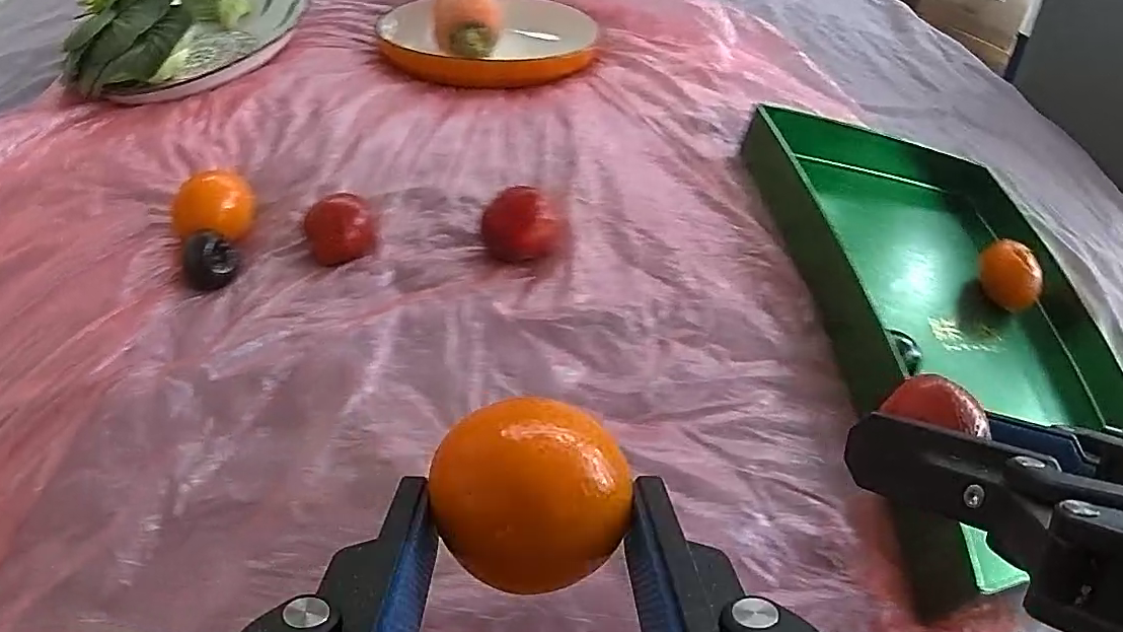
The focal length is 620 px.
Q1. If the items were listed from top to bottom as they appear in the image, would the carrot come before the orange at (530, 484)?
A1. yes

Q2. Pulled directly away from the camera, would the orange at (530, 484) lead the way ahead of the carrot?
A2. no

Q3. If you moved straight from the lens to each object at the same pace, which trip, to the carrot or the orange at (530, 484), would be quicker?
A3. the orange

